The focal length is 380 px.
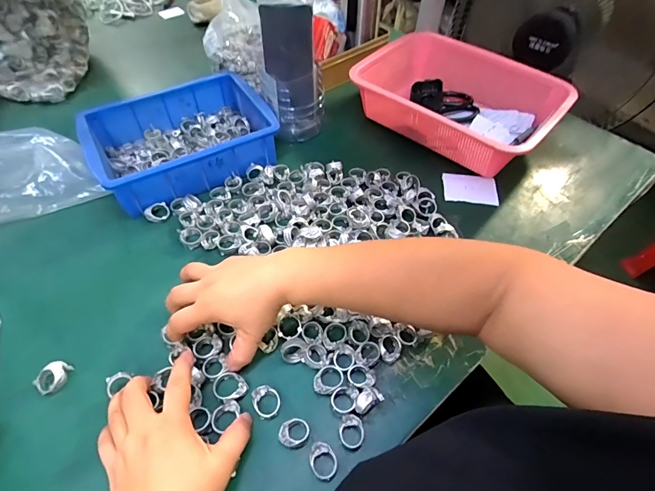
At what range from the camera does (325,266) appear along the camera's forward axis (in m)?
0.341

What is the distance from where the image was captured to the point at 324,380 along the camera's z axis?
15.02 inches

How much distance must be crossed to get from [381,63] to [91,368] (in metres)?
0.603

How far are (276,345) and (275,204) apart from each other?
7.72 inches

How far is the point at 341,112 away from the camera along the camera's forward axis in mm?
653

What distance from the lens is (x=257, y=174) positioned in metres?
0.550

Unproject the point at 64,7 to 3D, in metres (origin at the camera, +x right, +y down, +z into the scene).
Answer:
(-0.456, -0.413, 0.655)

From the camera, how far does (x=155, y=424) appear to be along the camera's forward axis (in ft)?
1.029

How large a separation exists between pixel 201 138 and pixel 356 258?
0.365 m

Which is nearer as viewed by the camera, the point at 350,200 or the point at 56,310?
the point at 56,310

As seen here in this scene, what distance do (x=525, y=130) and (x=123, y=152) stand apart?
0.610 meters

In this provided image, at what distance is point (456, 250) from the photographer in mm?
319

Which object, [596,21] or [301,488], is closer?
[301,488]

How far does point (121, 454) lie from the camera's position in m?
0.306

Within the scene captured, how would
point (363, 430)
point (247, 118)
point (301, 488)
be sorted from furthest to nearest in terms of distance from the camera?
point (247, 118) > point (363, 430) > point (301, 488)

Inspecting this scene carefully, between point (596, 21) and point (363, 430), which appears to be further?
point (596, 21)

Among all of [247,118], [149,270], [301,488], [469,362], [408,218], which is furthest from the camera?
[247,118]

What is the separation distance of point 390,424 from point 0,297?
0.430m

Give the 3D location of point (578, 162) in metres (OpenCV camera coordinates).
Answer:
(0.384, -0.128, 0.580)

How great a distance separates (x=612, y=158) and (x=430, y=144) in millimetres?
268

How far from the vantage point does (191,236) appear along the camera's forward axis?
48.8 cm

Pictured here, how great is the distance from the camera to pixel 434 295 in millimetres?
316

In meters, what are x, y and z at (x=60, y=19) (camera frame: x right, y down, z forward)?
(-0.464, -0.392, 0.657)
